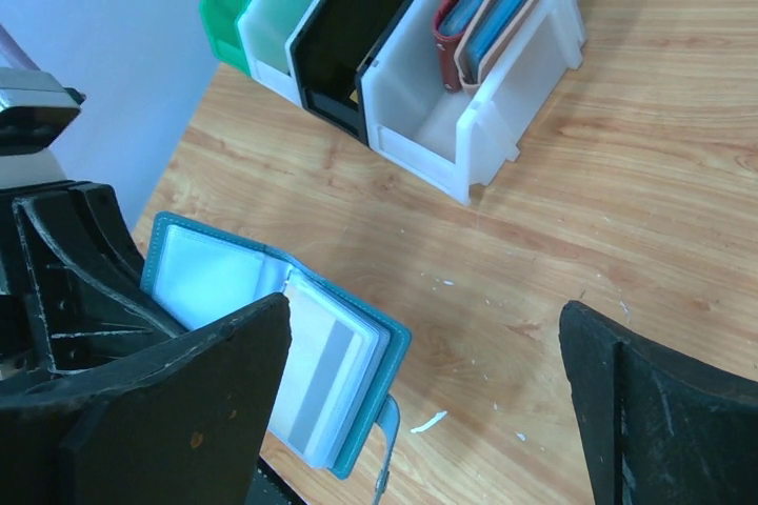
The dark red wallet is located 23 centimetres from the end effector's fingertips.
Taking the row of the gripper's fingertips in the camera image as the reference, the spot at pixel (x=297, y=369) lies below it.
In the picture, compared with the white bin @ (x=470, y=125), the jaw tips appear lower.
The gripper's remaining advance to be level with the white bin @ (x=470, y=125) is 18 centimetres.
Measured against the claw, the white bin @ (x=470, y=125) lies right.
